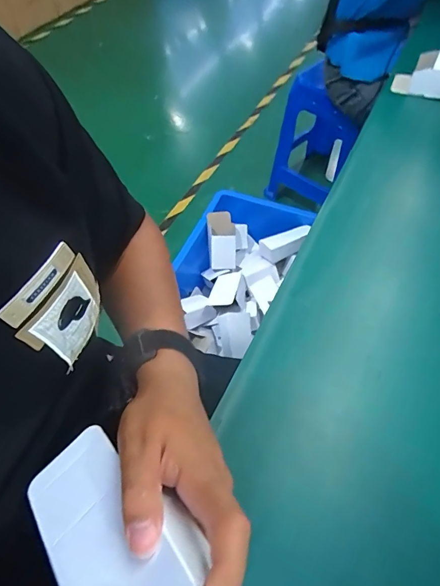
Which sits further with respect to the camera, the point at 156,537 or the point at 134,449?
the point at 134,449

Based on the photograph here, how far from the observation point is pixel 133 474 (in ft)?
0.711

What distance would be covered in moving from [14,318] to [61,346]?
0.169 ft

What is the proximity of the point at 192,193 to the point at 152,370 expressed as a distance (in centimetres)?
150.3

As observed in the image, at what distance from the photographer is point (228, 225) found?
106.5 centimetres

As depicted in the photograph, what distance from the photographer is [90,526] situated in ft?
0.746

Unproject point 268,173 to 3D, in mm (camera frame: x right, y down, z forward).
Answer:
(218, -540, 1797)

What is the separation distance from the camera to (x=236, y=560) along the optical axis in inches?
7.23

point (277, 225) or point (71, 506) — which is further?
point (277, 225)

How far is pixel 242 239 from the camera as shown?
42.48 inches

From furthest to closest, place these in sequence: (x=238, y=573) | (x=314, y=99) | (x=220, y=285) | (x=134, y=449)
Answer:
(x=314, y=99)
(x=220, y=285)
(x=134, y=449)
(x=238, y=573)

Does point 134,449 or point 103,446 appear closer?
point 134,449

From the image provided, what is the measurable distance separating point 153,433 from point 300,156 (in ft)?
5.797

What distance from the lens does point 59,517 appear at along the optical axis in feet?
0.796

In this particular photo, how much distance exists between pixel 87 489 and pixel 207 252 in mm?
862

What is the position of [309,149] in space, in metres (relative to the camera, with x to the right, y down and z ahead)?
(0.411, -0.660, 1.828)

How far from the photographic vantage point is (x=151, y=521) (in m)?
0.205

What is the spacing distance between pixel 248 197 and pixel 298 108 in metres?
0.475

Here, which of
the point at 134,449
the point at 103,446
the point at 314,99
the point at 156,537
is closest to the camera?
the point at 156,537

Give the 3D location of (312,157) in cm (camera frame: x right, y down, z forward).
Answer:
(43.3, -63.2, 185.2)

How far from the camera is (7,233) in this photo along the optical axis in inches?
8.74

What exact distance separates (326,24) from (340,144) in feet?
2.256

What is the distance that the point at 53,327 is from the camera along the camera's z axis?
27.1cm
